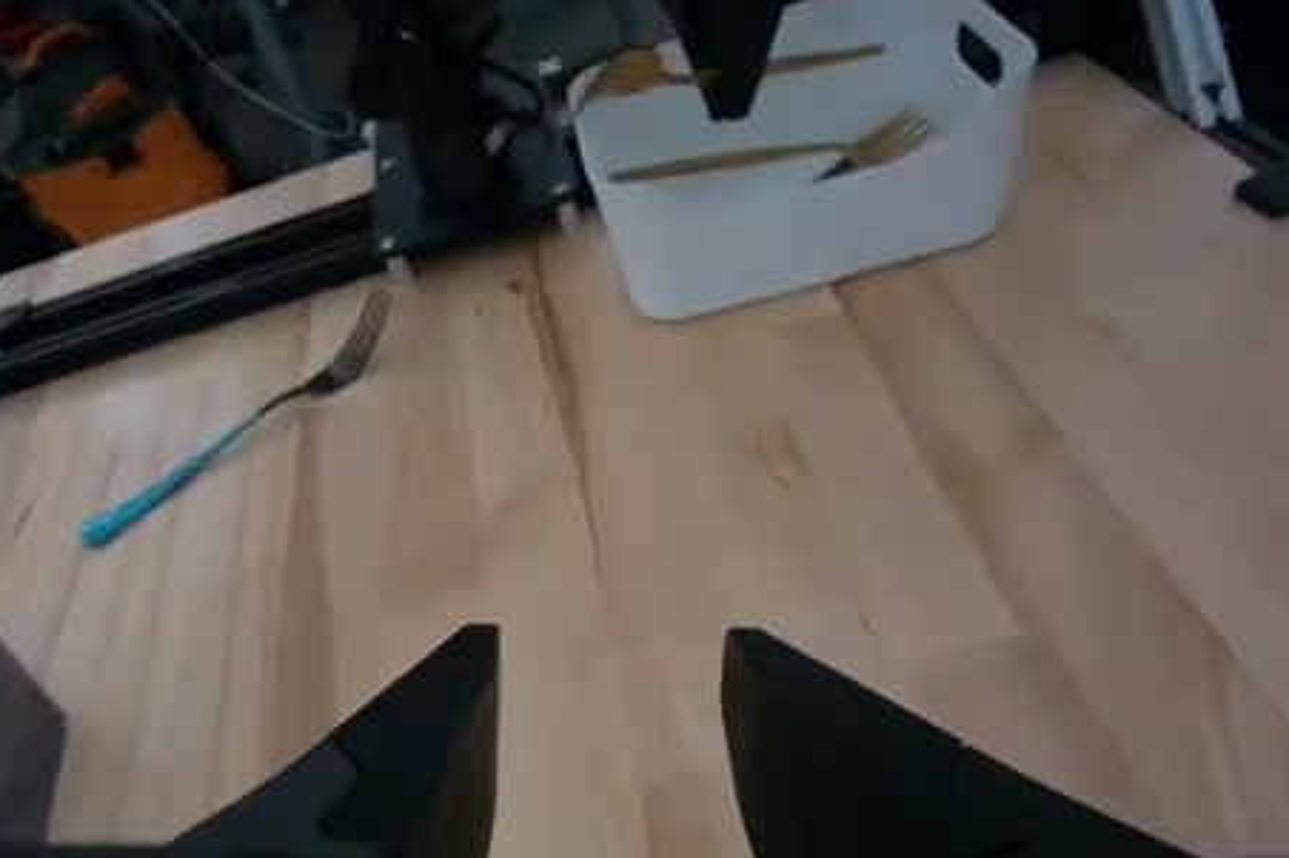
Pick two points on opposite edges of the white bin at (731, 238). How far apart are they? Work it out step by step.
Real size ≈ 18.8 cm
Edges: (599, 199), (1029, 83)
Apparent size = √((1029 − 599)² + (199 − 83)²) = 445 px
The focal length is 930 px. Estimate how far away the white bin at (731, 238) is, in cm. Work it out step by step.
Distance = focal length × real size ÷ apparent size = 930 × 18.8 ÷ 445 = 39.3 cm
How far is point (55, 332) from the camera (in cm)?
62.8
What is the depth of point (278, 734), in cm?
35.7
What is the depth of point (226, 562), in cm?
43.2
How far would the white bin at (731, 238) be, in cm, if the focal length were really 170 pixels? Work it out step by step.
Distance = focal length × real size ÷ apparent size = 170 × 18.8 ÷ 445 = 7.2 cm
